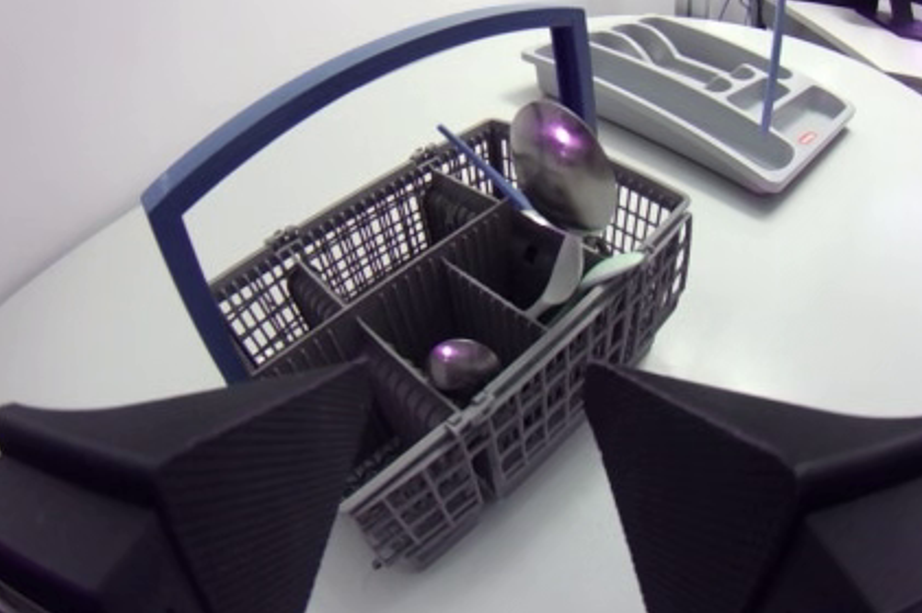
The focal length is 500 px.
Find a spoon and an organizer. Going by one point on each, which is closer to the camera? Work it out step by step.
Spoon: at (463, 362), depth: about 17.6 cm
Organizer: at (415, 270), depth: about 23.2 cm
Comparison: 17.6 < 23.2
Closer to the camera: spoon
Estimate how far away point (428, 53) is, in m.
0.177
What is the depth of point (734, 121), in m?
0.469
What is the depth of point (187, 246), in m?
0.135
